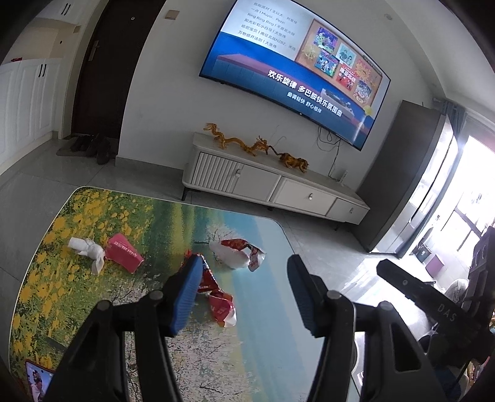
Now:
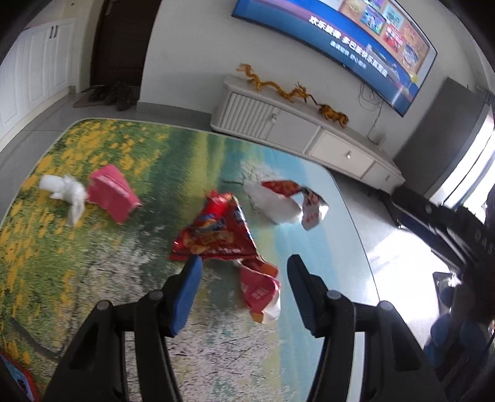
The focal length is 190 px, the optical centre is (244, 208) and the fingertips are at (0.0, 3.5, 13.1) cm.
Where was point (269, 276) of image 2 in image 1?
[226, 300]
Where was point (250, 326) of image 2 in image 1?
[219, 332]
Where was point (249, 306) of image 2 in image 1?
[216, 318]
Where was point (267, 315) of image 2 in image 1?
[227, 323]
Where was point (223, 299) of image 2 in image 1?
[200, 316]
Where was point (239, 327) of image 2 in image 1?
[212, 333]
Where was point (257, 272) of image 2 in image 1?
[219, 298]
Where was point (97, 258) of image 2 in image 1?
[118, 295]
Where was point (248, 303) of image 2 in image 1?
[215, 317]
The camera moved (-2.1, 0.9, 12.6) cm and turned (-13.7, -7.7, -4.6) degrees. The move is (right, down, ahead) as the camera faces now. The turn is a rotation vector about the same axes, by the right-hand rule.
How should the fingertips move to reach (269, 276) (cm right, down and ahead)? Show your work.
Same point in image 1: (226, 300)
Lens distortion: too large to triangulate
Estimated depth ≈ 16.0 cm
Right of the camera ≈ 2.2 cm
Down from the camera ≈ 6.0 cm
From the fingertips = (right, down, depth) - fingertips = (2.2, 6.0, 16.0) - (0.0, 3.5, 13.1) = (2.2, 2.5, 2.9) cm
Is that point where the fingertips would close? no
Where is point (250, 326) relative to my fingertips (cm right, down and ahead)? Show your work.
Same point in image 1: (219, 332)
Lens distortion: too large to triangulate
Estimated depth ≈ 15.7 cm
Right of the camera ≈ 0.6 cm
Down from the camera ≈ 11.3 cm
From the fingertips = (right, down, depth) - fingertips = (0.6, 11.3, 15.7) - (0.0, 3.5, 13.1) = (0.6, 7.8, 2.6) cm
Is that point where the fingertips would close? no
